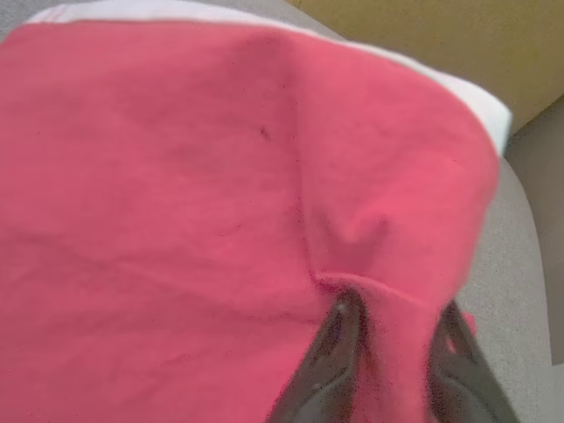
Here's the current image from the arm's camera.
Q: how about pixel <375, 11>, is it farther than 10 in from the camera
Write 1 for yes and 0 for no.
A: 1
Q: please estimate depth for pixel <483, 14>
(in inches)
A: About 14.5 in
Q: What depth would a depth sensor at the camera report for pixel <499, 24>? (in inches)
A: About 14.6 in
Q: between pixel <393, 34> and pixel <536, 259> which is further from camera
A: Pixel <393, 34>
Q: What's the camera's distance to pixel <386, 14>? (in inches)
A: About 15.7 in
Q: i need the depth for pixel <501, 323>
(in inches)
A: About 10.5 in
